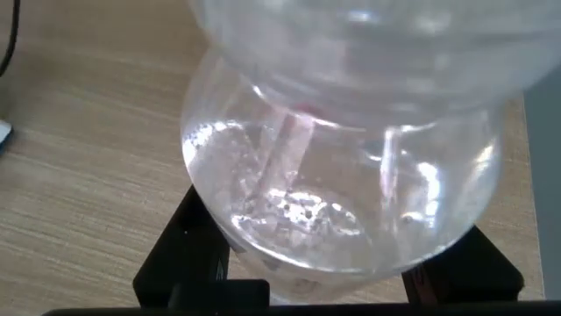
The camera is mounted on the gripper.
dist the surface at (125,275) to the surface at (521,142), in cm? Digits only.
35.0
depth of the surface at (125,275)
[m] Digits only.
0.214
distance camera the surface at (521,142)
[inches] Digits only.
9.9
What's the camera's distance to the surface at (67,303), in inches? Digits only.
8.2
